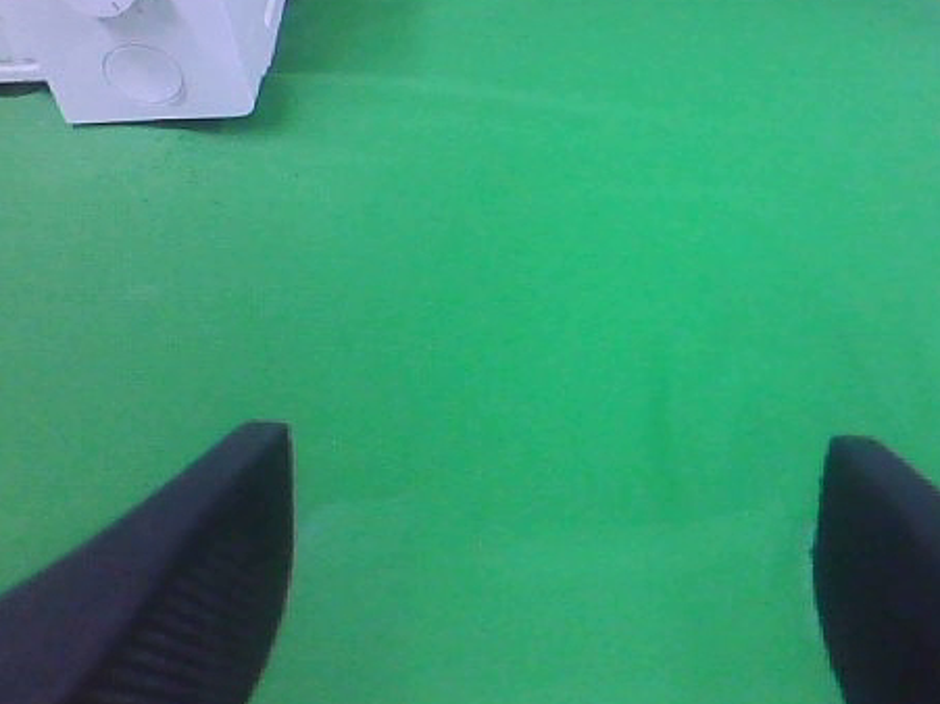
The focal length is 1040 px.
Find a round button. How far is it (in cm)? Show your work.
Pixel: (144, 76)
Edge pixels: (105, 74), (182, 74)
Apparent span = 182 − 105 = 77 px
Physical span ≈ 3.5 cm
Depth = focal length × physical span ÷ apparent span = 1040 × 3.5 ÷ 77 = 47.3 cm
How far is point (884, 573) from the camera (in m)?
0.102
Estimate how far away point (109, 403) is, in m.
0.429
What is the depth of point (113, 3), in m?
0.446
